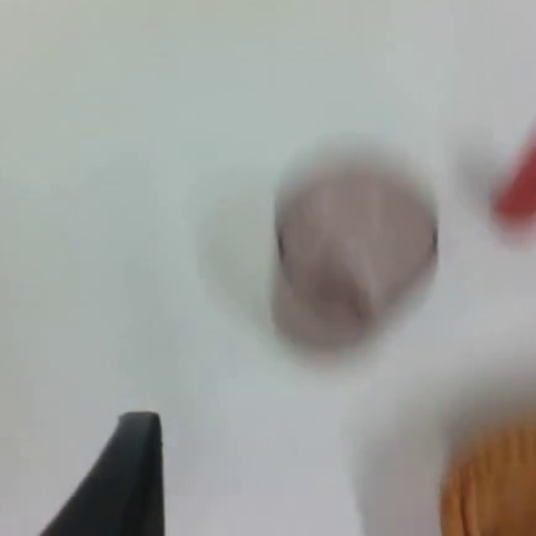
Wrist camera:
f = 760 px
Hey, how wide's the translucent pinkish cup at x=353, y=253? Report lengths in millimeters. 68 millimeters wide.
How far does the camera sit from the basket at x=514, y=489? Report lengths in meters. Roughly 0.353 meters.
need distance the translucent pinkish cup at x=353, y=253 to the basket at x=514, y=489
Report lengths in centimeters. 13.1 centimeters
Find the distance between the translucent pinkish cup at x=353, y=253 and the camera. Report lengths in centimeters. It's about 35.9 centimeters away.
